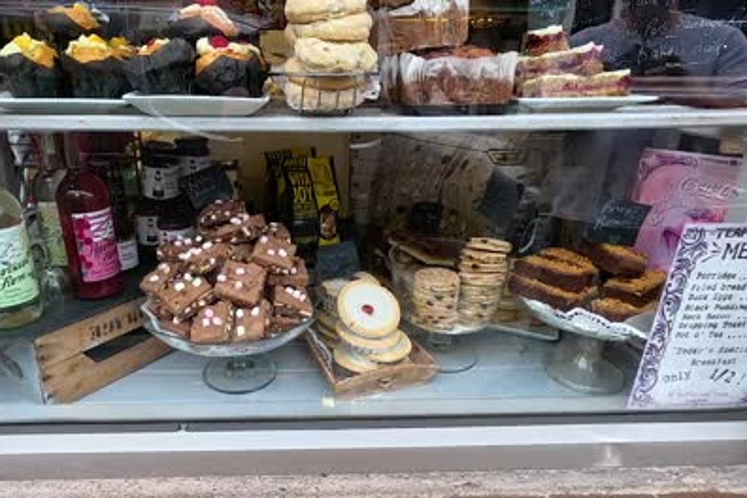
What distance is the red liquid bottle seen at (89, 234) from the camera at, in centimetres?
107.7 cm
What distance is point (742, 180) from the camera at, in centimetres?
103.8 cm
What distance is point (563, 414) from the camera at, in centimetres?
108.3 cm
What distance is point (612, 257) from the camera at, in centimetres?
106.7 cm
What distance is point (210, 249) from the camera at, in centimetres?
107.5 cm
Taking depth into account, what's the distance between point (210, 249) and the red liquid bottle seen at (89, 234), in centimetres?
21.2 cm
